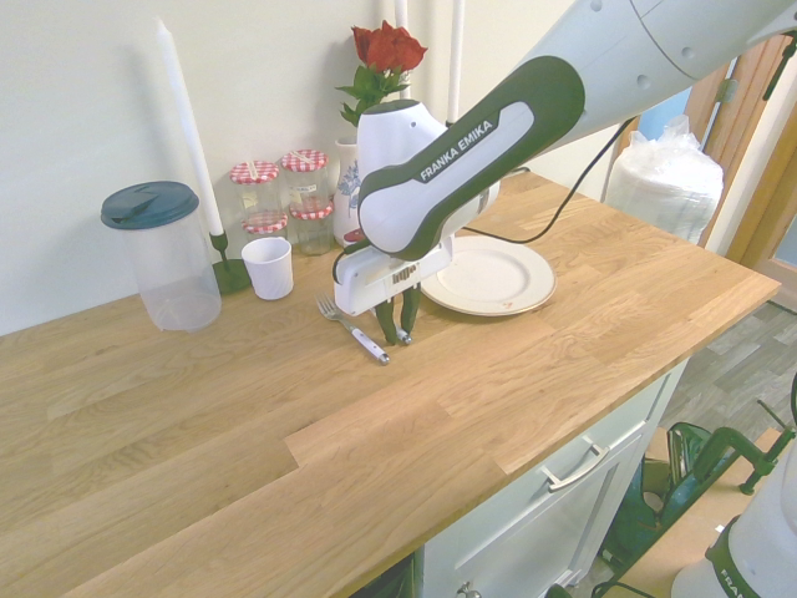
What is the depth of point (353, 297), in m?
0.64
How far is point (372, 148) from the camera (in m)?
0.56
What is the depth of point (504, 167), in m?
0.40
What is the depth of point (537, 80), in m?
0.36
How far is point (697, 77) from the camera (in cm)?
35.5
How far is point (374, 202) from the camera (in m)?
0.48
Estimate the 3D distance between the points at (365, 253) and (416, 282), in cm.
10.8
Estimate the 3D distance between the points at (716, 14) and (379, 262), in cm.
42.1
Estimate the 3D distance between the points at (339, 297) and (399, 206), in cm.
21.5
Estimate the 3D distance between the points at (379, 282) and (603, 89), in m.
0.37
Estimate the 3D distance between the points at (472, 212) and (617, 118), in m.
0.18
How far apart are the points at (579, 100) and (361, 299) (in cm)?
37.1
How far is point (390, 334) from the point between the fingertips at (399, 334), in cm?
3.6
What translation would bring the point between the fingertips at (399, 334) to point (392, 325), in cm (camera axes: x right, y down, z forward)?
-0.9, -1.6, -3.9
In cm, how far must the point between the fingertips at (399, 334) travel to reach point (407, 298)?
6.4
